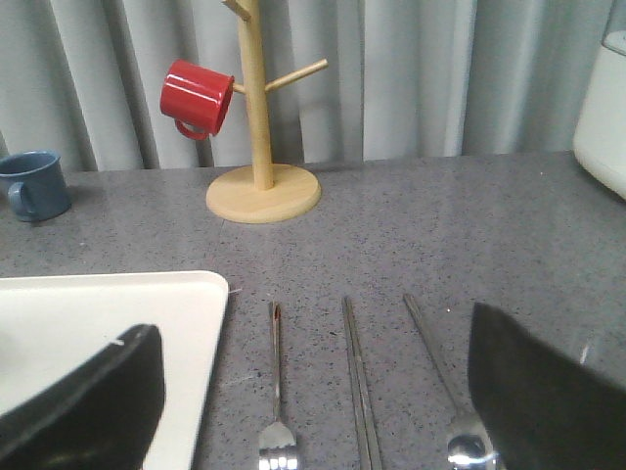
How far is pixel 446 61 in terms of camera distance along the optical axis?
653 mm

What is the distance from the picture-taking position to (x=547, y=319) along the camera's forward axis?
1.360 ft

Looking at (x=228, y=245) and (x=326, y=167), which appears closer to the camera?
(x=228, y=245)

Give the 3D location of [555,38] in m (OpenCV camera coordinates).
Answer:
(0.333, -0.251, 0.660)

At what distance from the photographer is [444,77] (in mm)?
666

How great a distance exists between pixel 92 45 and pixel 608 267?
66.5cm

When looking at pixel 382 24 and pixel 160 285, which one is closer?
pixel 160 285

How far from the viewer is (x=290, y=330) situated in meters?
0.417

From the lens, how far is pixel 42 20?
25.34 inches

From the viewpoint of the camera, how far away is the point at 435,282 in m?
0.464

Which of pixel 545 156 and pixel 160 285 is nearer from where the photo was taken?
pixel 160 285

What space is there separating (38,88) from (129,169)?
0.161 meters

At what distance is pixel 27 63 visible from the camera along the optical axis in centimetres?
65.9

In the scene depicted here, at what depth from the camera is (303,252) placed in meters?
0.517

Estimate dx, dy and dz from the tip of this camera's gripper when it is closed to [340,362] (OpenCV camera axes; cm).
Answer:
(2.1, 7.8, 26.7)

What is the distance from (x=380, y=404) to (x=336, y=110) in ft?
1.484

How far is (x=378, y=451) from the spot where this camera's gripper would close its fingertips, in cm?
23.6

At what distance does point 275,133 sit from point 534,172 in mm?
367

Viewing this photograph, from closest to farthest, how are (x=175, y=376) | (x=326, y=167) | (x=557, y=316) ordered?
(x=175, y=376) → (x=557, y=316) → (x=326, y=167)

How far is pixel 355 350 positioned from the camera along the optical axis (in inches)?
15.48

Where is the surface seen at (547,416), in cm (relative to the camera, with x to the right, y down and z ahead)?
(4.1, 3.3, 8.3)

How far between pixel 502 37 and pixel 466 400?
508 millimetres

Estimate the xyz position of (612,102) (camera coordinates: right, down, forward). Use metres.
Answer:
(0.338, -0.135, 0.543)

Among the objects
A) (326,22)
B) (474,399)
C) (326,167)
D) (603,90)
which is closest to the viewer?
(474,399)

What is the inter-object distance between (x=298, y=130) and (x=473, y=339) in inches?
24.74

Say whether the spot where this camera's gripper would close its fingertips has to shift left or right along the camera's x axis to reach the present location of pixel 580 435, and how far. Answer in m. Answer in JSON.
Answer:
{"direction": "right", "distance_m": 0.038}

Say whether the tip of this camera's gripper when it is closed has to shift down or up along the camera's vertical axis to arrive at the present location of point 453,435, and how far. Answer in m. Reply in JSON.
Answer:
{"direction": "down", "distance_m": 0.110}
